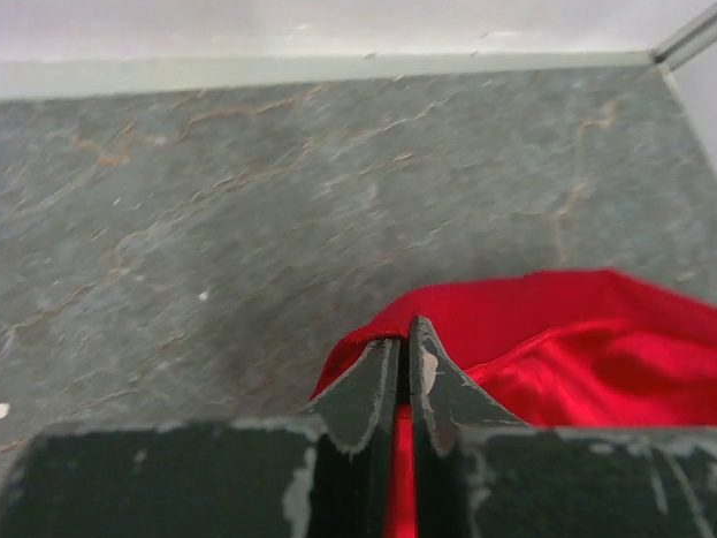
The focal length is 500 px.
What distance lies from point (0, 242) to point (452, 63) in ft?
1.062

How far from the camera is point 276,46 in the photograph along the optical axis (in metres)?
0.335

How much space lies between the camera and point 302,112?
332 mm

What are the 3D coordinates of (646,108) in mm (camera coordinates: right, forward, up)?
(301, 489, 168)

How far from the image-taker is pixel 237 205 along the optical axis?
0.298 m

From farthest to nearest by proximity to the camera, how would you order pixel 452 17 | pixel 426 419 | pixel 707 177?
pixel 707 177, pixel 452 17, pixel 426 419

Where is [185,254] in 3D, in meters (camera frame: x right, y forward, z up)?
(-0.092, 0.279, 0.008)

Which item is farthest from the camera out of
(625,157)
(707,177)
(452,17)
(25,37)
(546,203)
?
(707,177)

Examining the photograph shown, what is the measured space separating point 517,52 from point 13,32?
36.5 centimetres

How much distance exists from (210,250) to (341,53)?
0.576ft

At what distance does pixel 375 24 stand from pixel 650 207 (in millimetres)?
303

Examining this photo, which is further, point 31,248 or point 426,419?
point 31,248

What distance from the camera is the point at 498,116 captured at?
1.313 feet

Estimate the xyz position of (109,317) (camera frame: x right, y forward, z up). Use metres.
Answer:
(-0.121, 0.258, -0.024)

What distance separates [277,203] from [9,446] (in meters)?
0.172

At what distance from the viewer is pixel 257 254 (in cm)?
29.4

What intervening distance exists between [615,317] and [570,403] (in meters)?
0.062

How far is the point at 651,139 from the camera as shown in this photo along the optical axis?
0.477m

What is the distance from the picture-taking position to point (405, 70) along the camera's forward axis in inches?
14.83

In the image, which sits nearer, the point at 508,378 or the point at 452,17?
the point at 508,378

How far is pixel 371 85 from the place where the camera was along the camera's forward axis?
14.18 inches

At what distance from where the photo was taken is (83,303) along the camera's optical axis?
0.839 feet

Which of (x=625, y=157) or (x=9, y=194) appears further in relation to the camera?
(x=625, y=157)
